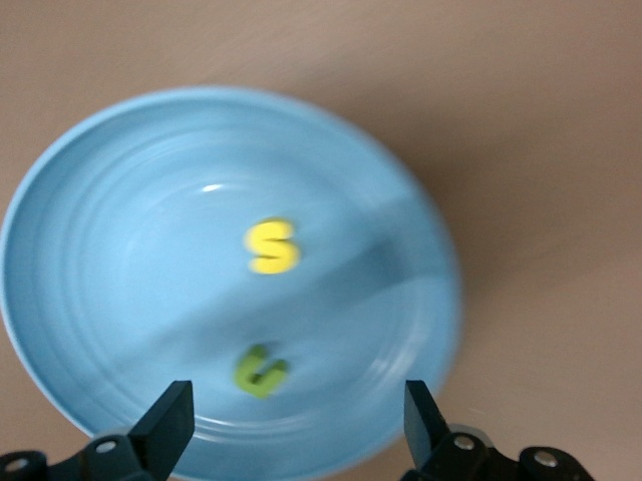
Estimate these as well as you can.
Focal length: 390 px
What is the distance between the camera and the blue plate seen at (90, 200) in mm? Format: JSON
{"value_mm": 167}
I need to know which is nearer the camera, pixel (471, 270) or pixel (270, 23). Format: JSON
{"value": "pixel (270, 23)"}
Verify: pixel (186, 180) has smaller depth from the camera than pixel (609, 409). Format: JSON
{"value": true}
Does pixel (438, 174) lie farther from the camera than pixel (23, 371)? Format: JSON
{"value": false}
Let me know the depth of pixel (264, 449). Report lengths in mm. Format: JSON
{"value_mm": 208}
Find the distance between the blue plate seen at (90, 200) and pixel (23, 371). Report lengths in mm. Format: JSON
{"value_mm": 114}
